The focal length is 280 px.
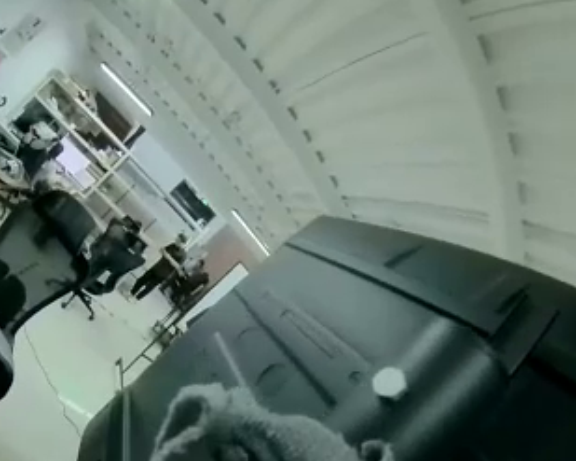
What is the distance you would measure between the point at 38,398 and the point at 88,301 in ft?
6.149

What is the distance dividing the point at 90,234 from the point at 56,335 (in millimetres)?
1783

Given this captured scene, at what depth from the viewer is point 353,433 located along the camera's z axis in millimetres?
91

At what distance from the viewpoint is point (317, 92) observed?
2.265m

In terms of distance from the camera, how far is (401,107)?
1.780 m

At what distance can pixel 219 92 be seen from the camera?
3416 millimetres

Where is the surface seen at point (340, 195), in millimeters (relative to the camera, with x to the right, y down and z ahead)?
(538, -373, 3083)

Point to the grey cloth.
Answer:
(217, 456)

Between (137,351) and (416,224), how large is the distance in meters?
3.460

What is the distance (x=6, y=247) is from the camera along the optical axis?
90.5cm

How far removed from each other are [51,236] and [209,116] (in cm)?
334.7

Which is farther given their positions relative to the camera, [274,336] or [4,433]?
[4,433]

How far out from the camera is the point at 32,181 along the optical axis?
2.846 meters

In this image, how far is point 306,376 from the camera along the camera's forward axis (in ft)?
0.606

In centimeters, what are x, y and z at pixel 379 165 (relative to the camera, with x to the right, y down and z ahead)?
(70.9, -52.4, 231.6)

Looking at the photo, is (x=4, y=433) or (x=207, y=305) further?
(x=207, y=305)

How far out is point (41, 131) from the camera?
282.3cm

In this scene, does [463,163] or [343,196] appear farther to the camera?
[343,196]
